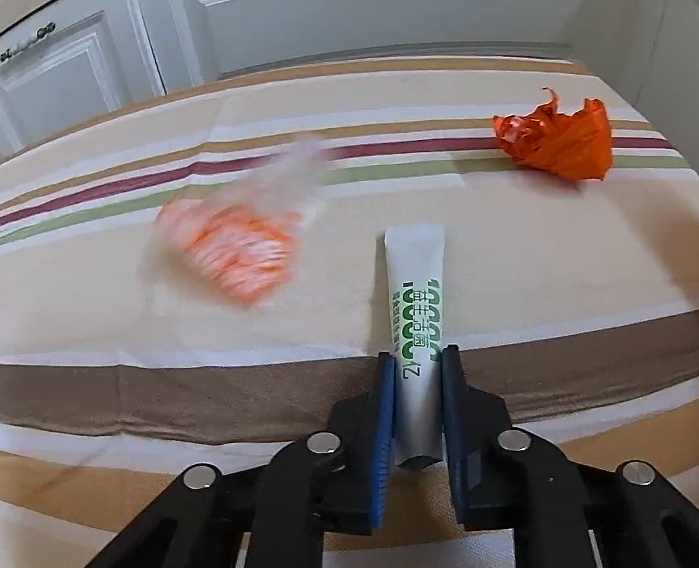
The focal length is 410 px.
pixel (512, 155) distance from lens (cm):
18
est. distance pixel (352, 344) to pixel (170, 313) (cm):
8
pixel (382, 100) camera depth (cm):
23
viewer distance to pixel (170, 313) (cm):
15
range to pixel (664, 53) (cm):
43
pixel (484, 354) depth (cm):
13
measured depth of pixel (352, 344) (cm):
14
